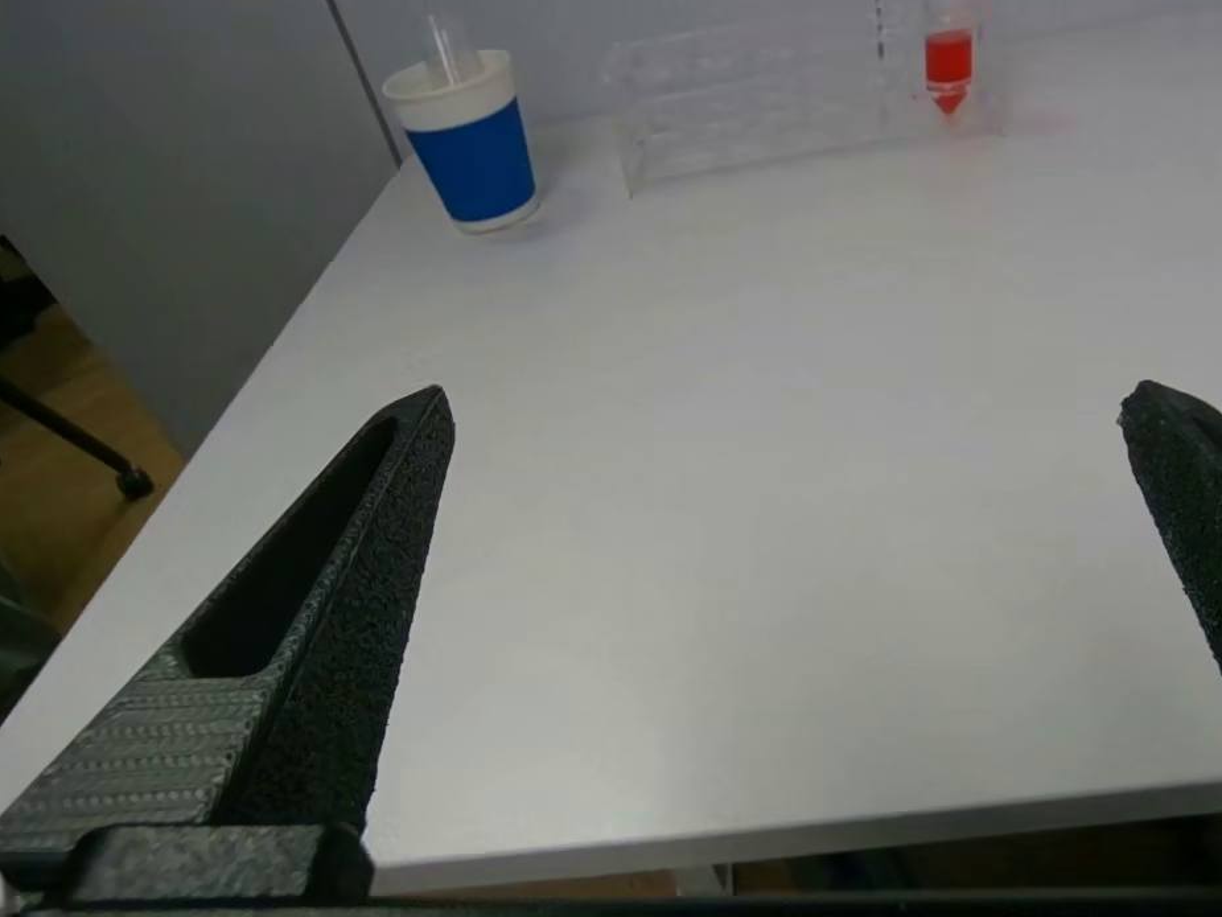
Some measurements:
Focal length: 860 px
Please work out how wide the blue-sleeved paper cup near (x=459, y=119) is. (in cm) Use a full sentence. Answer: From the image, the width of the blue-sleeved paper cup near (x=459, y=119) is estimated at 6.6 centimetres.
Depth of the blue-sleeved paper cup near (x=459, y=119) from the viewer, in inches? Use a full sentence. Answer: In camera coordinates, the blue-sleeved paper cup near (x=459, y=119) has a depth of 19.7 inches.
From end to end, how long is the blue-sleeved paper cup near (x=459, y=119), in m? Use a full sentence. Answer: In the real world, the longest dimension of the blue-sleeved paper cup near (x=459, y=119) is about 0.093 metres.
